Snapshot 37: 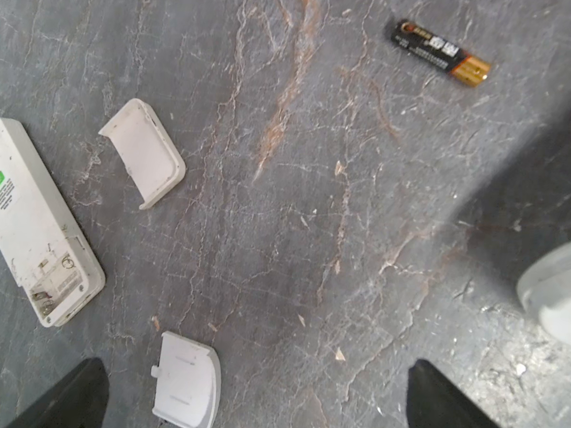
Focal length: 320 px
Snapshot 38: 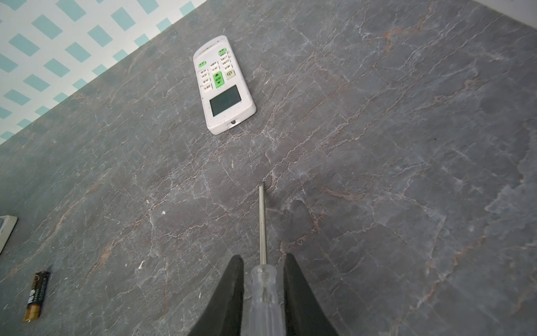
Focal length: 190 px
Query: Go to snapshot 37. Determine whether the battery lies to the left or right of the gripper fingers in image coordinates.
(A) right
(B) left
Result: A
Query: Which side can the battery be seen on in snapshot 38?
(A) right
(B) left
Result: B
